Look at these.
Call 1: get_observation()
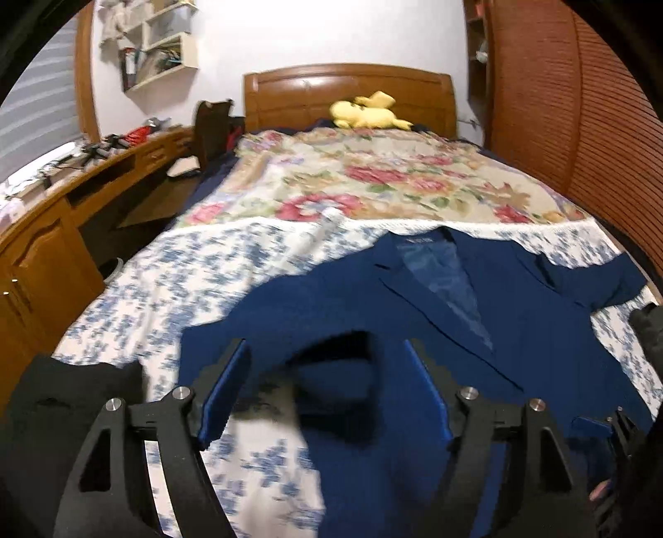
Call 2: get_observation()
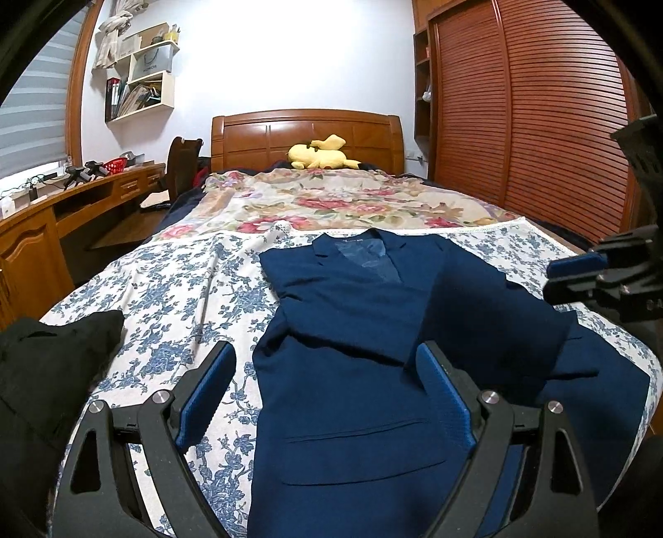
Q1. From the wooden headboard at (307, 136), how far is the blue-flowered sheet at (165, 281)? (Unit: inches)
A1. About 60.2 inches.

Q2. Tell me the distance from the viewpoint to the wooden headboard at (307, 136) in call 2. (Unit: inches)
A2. About 61.4 inches.

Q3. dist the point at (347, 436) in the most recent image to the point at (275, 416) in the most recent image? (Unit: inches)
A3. About 2.4 inches.

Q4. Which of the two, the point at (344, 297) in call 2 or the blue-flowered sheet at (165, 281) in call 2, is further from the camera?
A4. The blue-flowered sheet at (165, 281) in call 2.

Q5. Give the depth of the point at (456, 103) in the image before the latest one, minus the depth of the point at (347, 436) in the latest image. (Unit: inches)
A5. 45.1 inches.

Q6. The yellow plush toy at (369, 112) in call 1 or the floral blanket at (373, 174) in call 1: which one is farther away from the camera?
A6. The yellow plush toy.

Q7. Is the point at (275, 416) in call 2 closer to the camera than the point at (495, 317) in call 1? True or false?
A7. True.

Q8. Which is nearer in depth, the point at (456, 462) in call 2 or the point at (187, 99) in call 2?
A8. The point at (456, 462) in call 2.

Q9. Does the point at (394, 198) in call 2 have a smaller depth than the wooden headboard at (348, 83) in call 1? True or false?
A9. True.

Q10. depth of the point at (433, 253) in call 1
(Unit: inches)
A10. About 16.1 inches.

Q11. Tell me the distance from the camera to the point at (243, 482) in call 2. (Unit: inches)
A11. About 5.3 inches.

